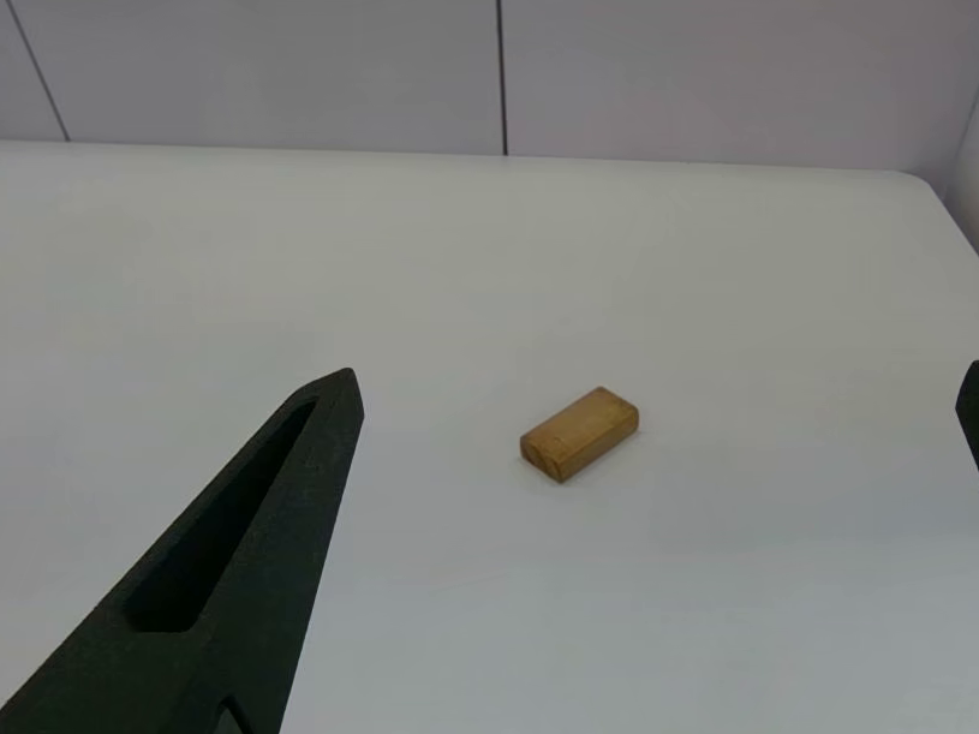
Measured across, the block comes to 31 millimeters.
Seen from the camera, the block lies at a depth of 389 millimeters.
